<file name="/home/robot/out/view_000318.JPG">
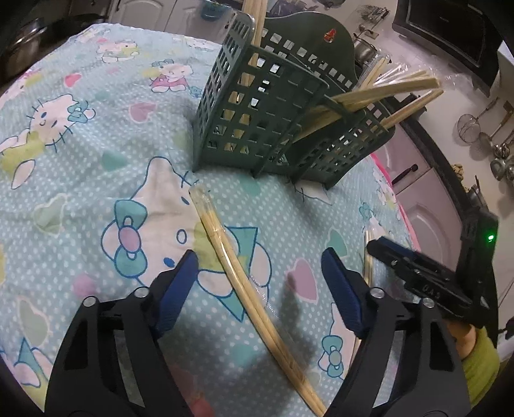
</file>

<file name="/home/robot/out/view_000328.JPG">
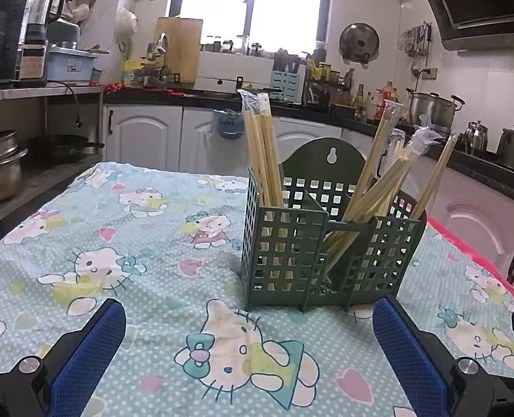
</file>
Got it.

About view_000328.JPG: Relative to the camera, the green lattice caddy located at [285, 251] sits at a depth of 26.8 cm.
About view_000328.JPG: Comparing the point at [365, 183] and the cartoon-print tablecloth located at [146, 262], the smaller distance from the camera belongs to the point at [365, 183].
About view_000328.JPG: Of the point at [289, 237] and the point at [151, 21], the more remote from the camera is the point at [151, 21].
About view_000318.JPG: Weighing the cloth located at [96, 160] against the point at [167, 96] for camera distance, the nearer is the cloth located at [96, 160].
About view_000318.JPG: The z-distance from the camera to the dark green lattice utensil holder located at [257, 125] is 13.7 cm.
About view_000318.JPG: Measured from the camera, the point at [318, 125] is 15.1 cm away.
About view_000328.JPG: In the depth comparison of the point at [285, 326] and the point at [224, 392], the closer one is the point at [224, 392].
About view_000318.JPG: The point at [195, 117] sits 17.6 cm from the camera.
